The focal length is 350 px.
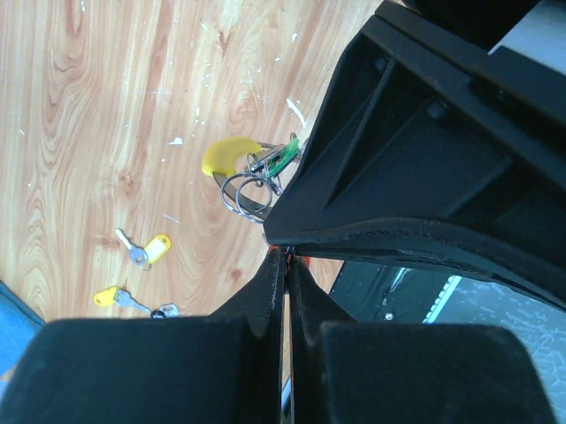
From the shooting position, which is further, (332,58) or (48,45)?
(48,45)

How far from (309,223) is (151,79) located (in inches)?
12.96

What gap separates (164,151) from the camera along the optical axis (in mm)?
390

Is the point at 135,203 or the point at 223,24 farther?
the point at 135,203

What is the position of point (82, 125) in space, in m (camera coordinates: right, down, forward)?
(-0.235, -0.102, 0.391)

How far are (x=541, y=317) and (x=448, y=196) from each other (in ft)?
1.433

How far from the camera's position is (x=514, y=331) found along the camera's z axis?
41.0 cm

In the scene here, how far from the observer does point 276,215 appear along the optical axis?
0.132 m

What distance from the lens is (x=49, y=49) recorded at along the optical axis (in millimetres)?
366

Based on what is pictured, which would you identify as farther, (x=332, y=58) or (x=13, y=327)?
(x=13, y=327)

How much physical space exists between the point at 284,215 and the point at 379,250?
0.040 meters

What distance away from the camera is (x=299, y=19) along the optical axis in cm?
32.8

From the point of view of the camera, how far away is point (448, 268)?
8.8 cm

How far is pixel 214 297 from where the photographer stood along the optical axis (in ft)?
1.475

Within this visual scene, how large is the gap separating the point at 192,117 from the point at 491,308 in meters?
0.407

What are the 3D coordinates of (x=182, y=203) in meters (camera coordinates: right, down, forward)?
(-0.125, -0.014, 0.409)

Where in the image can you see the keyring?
(252, 181)

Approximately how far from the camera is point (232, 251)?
423mm
